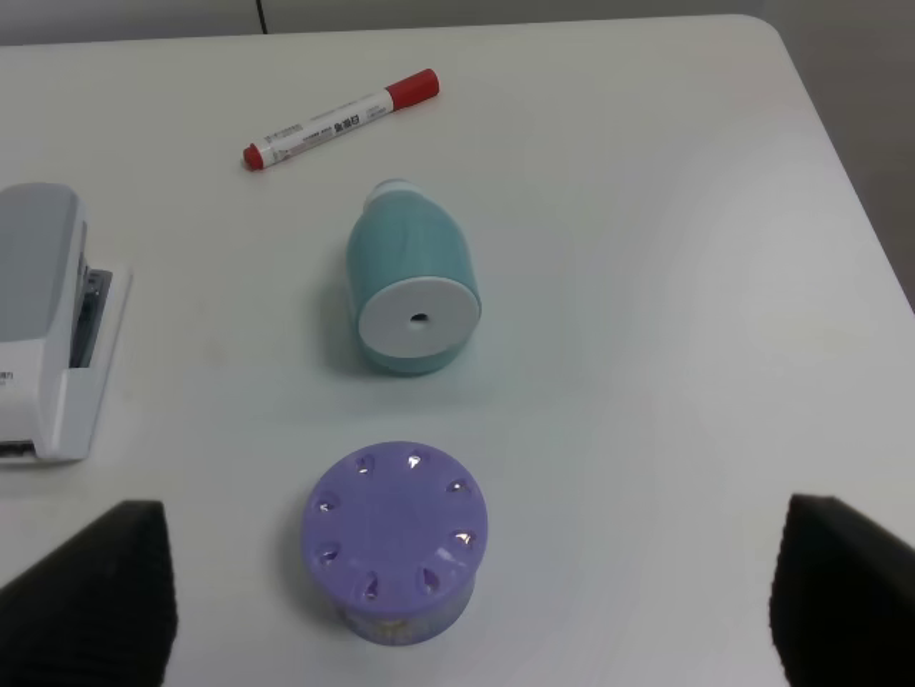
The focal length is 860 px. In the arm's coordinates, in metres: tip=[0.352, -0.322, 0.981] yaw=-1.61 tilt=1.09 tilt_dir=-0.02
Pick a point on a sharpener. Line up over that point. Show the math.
Sharpener: pixel (412, 279)
Going straight down, the gripper lands: below the picture
Offset right in the picture ≈ -0.030 m
Offset up in the picture ≈ 0.219 m
Picture right, in the arm's axes = (cos(yaw), sin(yaw)) = (cos(-1.61), sin(-1.61)) = (-0.039, -0.999)
Picture up, in the arm's axes = (-sin(yaw), cos(yaw)) = (0.999, -0.039)
Move = offset right × picture right + offset up × picture up = -0.030 × (-0.039, -0.999) + 0.219 × (0.999, -0.039) = (0.220, 0.021) m
Target = tip + move = (0.352, -0.322) + (0.220, 0.021) = (0.572, -0.301) m
Distance to move = √(0.220² + 0.021²) = 0.221 m
Lined up to begin with (within 0.02 m)? 0.221 ≥ 0.02, so no
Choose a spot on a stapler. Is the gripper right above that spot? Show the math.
Stapler: pixel (42, 345)
Going straight down, the gripper lands: below the picture
Offset right in the picture ≈ -0.200 m
Offset up in the picture ≈ 0.205 m
Picture right, in the arm's axes = (cos(yaw), sin(yaw)) = (cos(-1.61), sin(-1.61)) = (-0.039, -0.999)
Picture up, in the arm's axes = (-sin(yaw), cos(yaw)) = (0.999, -0.039)
Move = offset right × picture right + offset up × picture up = -0.200 × (-0.039, -0.999) + 0.205 × (0.999, -0.039) = (0.213, 0.192) m
Target = tip + move = (0.352, -0.322) + (0.213, 0.192) = (0.565, -0.130) m
Distance to move = √(0.213² + 0.192²) = 0.287 m
Lined up (within 0.02 m)? 0.287 ≥ 0.02, so no
